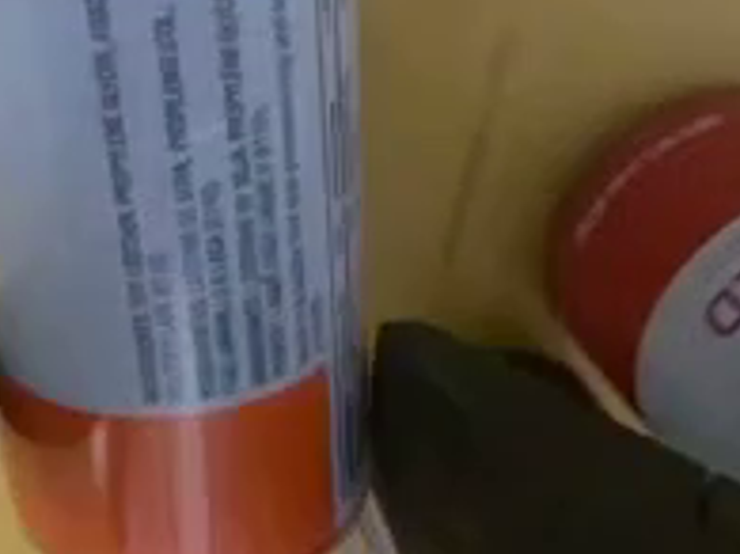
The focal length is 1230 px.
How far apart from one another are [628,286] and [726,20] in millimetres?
24

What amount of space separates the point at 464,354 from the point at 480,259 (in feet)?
0.064

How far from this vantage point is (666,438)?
4.38 inches

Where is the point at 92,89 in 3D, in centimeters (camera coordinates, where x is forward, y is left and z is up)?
(7.6, 1.7, 1.2)

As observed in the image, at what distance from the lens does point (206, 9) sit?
75mm

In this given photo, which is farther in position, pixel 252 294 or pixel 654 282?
pixel 654 282

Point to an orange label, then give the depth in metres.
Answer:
[134, 36], 0.074 metres

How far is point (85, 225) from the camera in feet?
0.267

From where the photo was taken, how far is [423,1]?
0.343ft

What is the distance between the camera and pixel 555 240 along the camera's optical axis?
4.73 inches

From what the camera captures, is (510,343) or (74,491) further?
(510,343)

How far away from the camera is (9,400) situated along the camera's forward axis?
0.094m

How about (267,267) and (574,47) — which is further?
(574,47)

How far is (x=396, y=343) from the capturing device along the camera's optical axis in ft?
0.348

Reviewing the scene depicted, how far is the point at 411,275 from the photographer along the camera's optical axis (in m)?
0.120

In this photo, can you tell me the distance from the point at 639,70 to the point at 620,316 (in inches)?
0.84

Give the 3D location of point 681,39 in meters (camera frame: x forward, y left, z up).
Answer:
(0.113, -0.026, 0.020)
